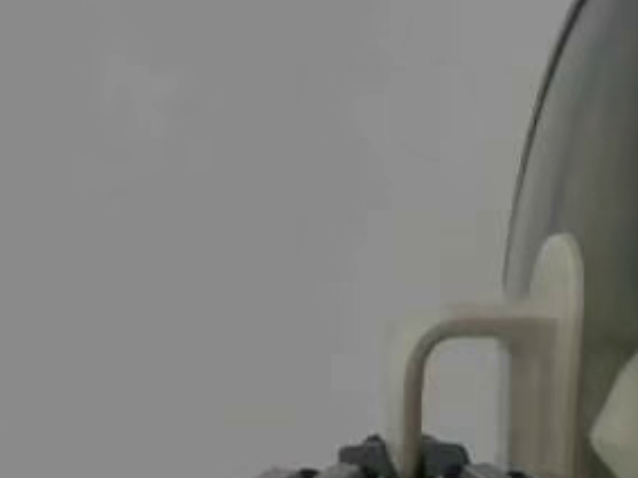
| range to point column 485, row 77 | 51 cm. |
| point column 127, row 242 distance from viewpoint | 56 cm. |
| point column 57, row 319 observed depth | 56 cm. |
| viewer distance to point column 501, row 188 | 53 cm. |
